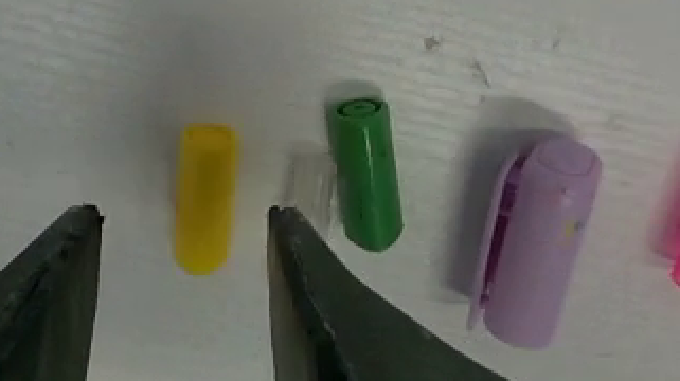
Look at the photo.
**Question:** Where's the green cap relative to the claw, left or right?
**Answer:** right

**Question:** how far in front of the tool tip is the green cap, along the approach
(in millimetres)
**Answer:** about 22 mm

